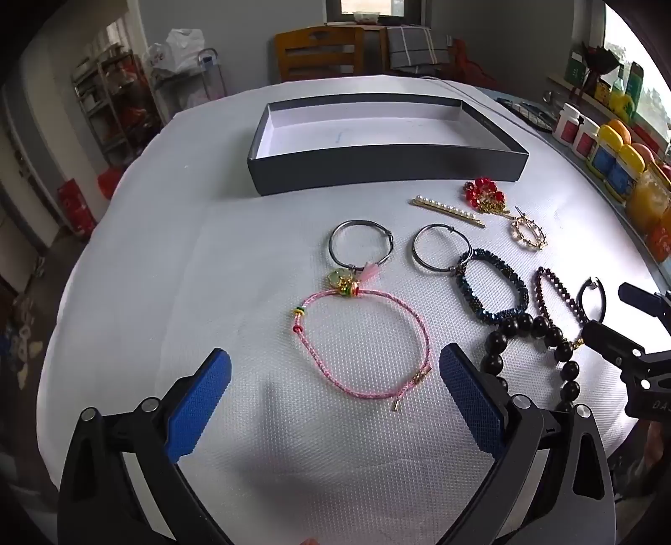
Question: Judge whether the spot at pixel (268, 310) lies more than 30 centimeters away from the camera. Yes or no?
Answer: no

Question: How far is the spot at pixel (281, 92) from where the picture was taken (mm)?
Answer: 448 millimeters

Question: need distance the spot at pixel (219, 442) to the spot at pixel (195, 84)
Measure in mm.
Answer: 1357 millimeters

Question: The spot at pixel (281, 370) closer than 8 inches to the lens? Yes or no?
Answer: yes

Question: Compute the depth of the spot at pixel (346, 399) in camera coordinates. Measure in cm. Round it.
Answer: 13 centimeters

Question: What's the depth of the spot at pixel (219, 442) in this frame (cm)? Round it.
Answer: 12 centimeters

